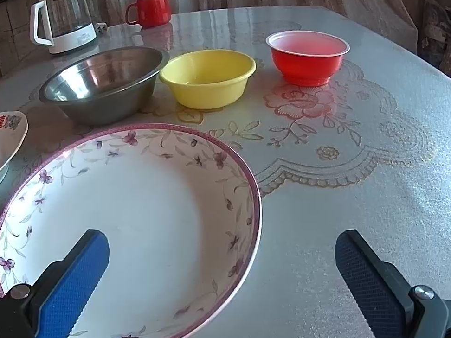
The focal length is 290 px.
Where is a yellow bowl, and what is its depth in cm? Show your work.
Location: (216, 84)
Edge pixels: (166, 84), (251, 75)
Span in the image = √((251 - 166)² + (84 - 75)²) = 85 px
Physical span ≈ 9.3 cm
Depth = focal length × physical span / span in the image = 290 × 9.3 / 85 = 31.7 cm
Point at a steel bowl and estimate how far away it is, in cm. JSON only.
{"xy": [118, 95], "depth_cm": 28.0}
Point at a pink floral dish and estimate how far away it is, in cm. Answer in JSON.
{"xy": [172, 197], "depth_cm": 21.9}
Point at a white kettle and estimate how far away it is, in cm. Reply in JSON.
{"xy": [67, 22], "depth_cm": 57.5}
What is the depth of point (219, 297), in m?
0.138
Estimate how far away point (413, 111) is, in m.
0.306
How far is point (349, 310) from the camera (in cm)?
13.9
